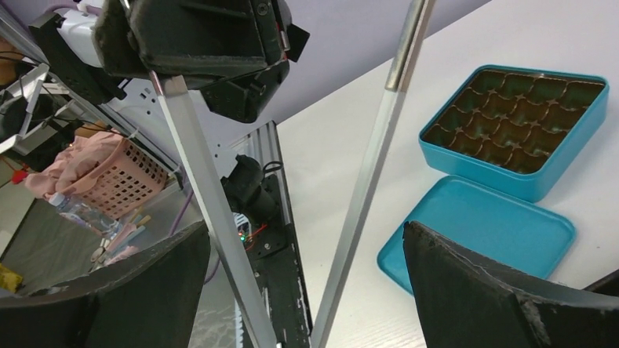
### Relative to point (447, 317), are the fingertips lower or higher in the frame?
higher

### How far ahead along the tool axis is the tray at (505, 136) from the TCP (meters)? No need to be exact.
0.28 m

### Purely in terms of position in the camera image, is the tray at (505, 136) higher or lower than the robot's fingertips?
higher

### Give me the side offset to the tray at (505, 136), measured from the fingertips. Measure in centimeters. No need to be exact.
right 28 cm

